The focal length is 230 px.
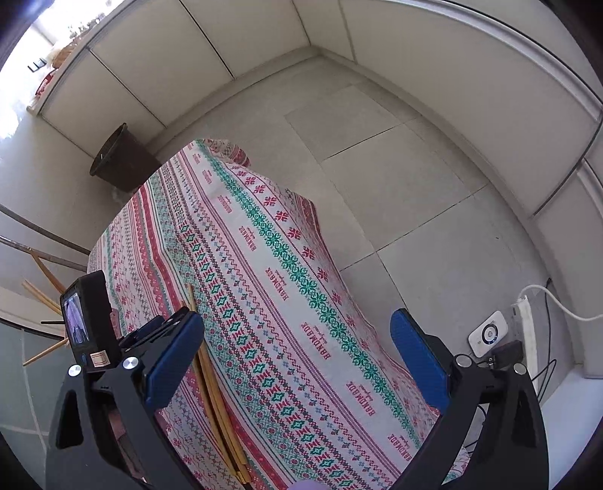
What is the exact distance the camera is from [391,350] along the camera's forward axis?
40.9cm

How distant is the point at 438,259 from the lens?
0.432 meters

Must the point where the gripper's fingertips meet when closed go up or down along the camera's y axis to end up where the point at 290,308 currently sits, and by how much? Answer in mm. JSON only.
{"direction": "down", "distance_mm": 23}

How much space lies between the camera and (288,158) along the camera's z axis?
66.3 cm

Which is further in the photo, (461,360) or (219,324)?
(219,324)

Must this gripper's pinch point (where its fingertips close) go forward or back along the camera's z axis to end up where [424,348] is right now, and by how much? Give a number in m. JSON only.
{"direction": "back", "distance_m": 0.055}

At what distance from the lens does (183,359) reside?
83mm

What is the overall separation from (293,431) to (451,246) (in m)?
0.463

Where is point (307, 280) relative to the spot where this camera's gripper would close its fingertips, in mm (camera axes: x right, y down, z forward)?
(9, -4, 104)

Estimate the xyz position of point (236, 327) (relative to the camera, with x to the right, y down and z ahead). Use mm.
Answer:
(-67, 87, 241)

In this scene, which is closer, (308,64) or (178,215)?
(178,215)

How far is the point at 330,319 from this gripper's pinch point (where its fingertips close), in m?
0.093

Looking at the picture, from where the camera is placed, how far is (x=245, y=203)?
0.976ft

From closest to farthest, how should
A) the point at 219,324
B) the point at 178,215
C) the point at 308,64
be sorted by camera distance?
the point at 219,324 < the point at 178,215 < the point at 308,64

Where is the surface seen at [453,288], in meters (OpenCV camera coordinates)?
(0.325, 0.081, 0.401)

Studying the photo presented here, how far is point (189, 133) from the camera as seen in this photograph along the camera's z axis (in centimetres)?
95.4

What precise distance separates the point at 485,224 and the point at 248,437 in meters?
0.605

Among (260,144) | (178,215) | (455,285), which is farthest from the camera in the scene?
(260,144)

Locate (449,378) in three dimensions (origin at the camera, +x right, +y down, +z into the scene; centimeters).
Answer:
(5.1, 4.4, 5.7)

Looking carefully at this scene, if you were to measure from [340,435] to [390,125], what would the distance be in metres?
0.731

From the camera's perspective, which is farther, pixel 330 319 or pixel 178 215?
pixel 178 215

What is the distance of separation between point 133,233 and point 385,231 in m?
0.528

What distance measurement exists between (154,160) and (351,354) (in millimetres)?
1090

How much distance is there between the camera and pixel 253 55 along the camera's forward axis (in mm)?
771

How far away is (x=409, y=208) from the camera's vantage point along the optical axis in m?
0.490

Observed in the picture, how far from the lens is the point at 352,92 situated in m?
0.692

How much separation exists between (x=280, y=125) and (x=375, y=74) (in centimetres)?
39.4
